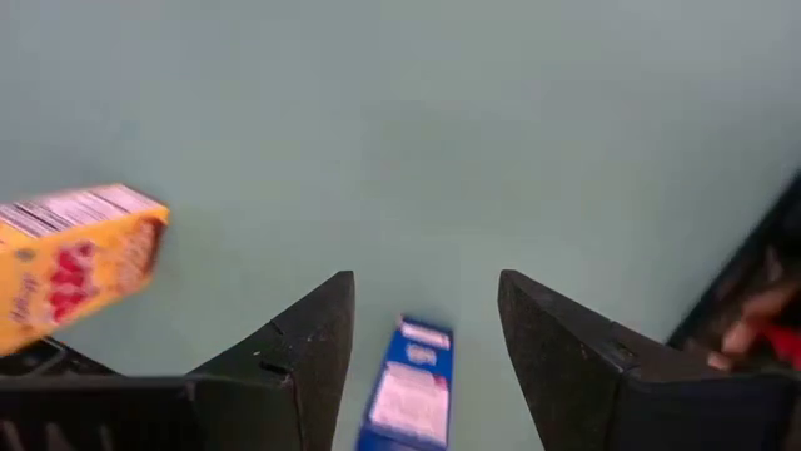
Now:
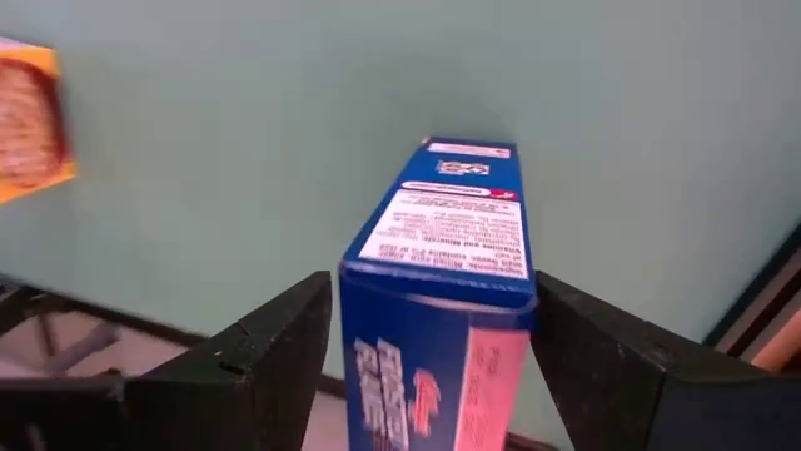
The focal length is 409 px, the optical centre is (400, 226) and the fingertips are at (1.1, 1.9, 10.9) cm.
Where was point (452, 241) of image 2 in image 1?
[413, 415]
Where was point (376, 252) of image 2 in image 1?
[378, 418]
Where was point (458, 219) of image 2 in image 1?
[417, 401]
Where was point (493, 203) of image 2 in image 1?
[435, 391]
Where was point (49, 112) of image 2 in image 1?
[152, 244]
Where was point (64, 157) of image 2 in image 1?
[147, 273]
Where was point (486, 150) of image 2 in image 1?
[435, 336]
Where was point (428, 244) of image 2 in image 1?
[402, 417]
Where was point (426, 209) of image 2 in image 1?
[401, 390]
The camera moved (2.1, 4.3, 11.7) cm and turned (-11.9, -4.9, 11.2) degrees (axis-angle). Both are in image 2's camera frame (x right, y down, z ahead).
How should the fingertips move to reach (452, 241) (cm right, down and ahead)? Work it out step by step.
In image 1: (413, 415)
Lens distortion: small
Corrected for the turn = (413, 415) rotated by (11.9, 4.9, -11.2) degrees = (472, 312)
Parallax in y = 312 - 241 = 71 px
Pixels from centre = 312 - 226 = 86 px
Depth = (focal length · move down - pixels from centre · move ahead) / parallax = (409 · 4.3 - 86 · 11.7) / 71 = (1758.7 - 1006.2) / 71 = 752.5 / 71 = 10.6 cm
Right of the camera = (x - centre x) · depth / focal length = (452 - 400) · 10.6 / 409 = 1.3 cm
Down from the camera = (y - centre y) · depth / focal length = (241 - 226) · 10.6 / 409 = 0.4 cm
Offset = (right, down, depth) - fingertips = (1.3, 0.4, 10.6) - (1.1, 1.9, 10.9) = (0.2, -1.5, -0.3) cm
Would closing now pinch that exact spot? maybe
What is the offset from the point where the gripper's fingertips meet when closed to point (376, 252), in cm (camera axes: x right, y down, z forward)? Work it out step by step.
In image 1: (378, 418)
Lens distortion: small
Corrected for the turn = (378, 418) rotated by (11.9, 4.9, -11.2) degrees = (440, 320)
Parallax in y = 320 - 252 = 68 px
Pixels from centre = 320 - 226 = 94 px
Depth = (focal length · move down - pixels from centre · move ahead) / parallax = (409 · 4.3 - 94 · 11.7) / 68 = (1758.7 - 1099.8) / 68 = 658.9 / 68 = 9.7 cm
Right of the camera = (x - centre x) · depth / focal length = (376 - 400) · 9.7 / 409 = -0.6 cm
Down from the camera = (y - centre y) · depth / focal length = (252 - 226) · 9.7 / 409 = 0.6 cm
Offset = (right, down, depth) - fingertips = (-0.6, 0.6, 9.7) - (1.1, 1.9, 10.9) = (-1.7, -1.3, -1.2) cm
Would closing now pinch that exact spot? maybe
